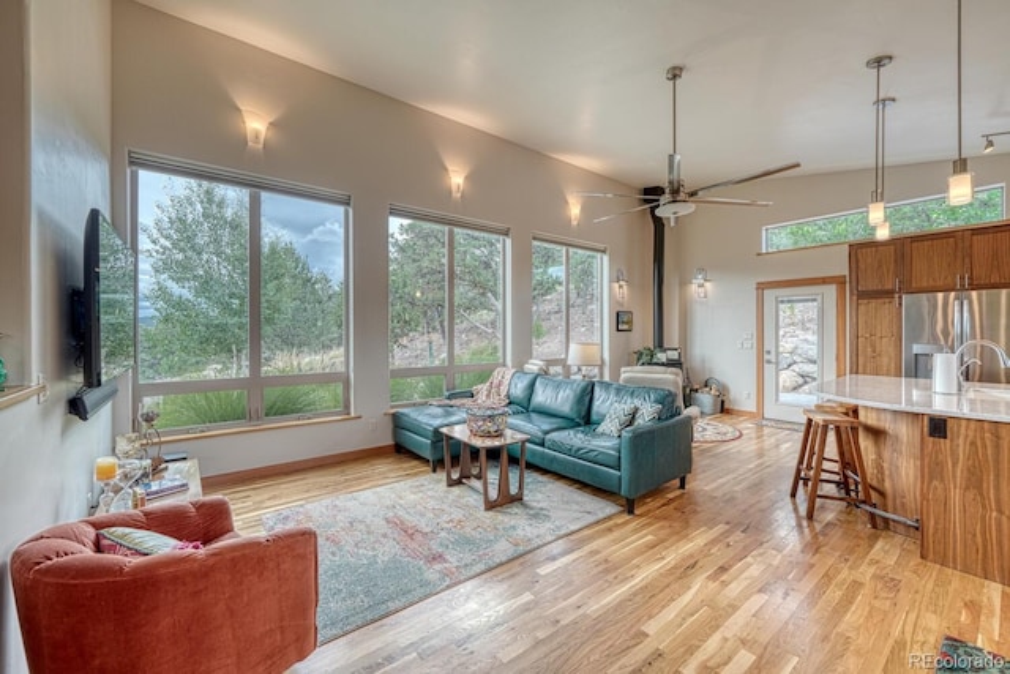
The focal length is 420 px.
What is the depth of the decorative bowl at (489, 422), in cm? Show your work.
Opposite edges: (466, 422), (507, 422)
Physical size ≈ 33.4 cm
Size in pixels = 507 − 466 = 41 px
Distance from the camera = focal length × physical size / size in pixels = 420 × 33.4 / 41 = 342.1 cm
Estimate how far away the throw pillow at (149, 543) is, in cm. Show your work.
Opposite edges: (97, 545), (203, 545)
Physical size ≈ 35.8 cm
Size in pixels = 203 − 97 = 106 px
Distance from the camera = focal length × physical size / size in pixels = 420 × 35.8 / 106 = 141.8 cm
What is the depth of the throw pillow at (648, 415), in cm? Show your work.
Opposite edges: (632, 425), (661, 405)
Physical size ≈ 29.7 cm
Size in pixels = √((661 − 632)² + (425 − 405)²) = 35 px
Distance from the camera = focal length × physical size / size in pixels = 420 × 29.7 / 35 = 356.4 cm
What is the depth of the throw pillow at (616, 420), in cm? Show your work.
Opposite edges: (629, 402), (607, 435)
Physical size ≈ 34.2 cm
Size in pixels = √((629 − 607)² + (435 − 402)²) = 40 px
Distance from the camera = focal length × physical size / size in pixels = 420 × 34.2 / 40 = 359.1 cm
